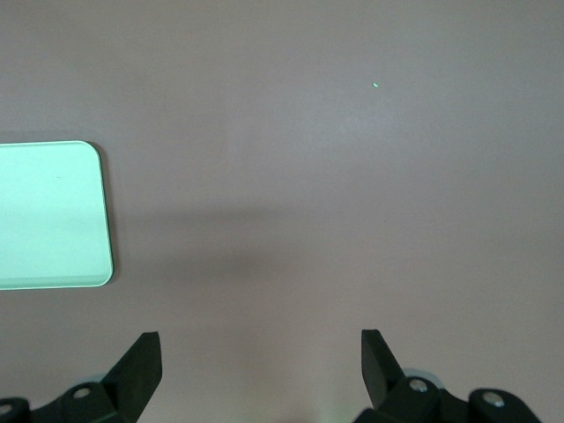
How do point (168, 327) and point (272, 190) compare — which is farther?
point (168, 327)

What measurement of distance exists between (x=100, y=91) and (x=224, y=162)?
0.243 m

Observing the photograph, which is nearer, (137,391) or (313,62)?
(137,391)

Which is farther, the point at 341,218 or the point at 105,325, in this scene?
the point at 105,325

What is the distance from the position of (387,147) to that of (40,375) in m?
0.803

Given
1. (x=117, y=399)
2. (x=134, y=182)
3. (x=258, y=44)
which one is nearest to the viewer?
(x=117, y=399)

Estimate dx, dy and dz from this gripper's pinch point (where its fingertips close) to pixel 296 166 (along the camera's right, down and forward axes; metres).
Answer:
(0.032, -0.140, 0.431)

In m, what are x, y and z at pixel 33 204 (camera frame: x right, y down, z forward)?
(-0.454, -0.015, 0.613)

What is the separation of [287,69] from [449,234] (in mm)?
405

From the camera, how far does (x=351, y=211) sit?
0.605 metres

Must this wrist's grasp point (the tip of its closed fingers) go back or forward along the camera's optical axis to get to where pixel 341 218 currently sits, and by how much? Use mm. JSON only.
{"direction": "forward", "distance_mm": 444}

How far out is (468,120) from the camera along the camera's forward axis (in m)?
0.574

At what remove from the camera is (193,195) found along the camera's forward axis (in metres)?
0.607

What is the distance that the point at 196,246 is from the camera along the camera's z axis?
0.623 metres

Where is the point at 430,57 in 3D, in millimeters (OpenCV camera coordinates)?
(242, -257, 560)

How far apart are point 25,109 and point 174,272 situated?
0.385 meters

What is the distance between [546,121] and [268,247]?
523mm

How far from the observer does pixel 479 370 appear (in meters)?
0.650

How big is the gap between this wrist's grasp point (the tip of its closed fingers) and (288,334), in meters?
0.513

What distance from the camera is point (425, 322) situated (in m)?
0.636

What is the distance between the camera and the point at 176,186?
0.605 m

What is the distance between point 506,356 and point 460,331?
0.104 metres

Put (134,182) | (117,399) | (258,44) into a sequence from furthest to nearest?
(134,182) → (258,44) → (117,399)

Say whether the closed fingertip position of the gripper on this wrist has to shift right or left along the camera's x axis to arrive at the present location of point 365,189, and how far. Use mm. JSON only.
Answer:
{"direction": "right", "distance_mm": 153}

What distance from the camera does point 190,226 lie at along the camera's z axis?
0.617 meters

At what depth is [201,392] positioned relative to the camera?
2.210ft

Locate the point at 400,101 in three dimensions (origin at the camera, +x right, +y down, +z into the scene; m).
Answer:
(0.196, -0.187, 0.572)
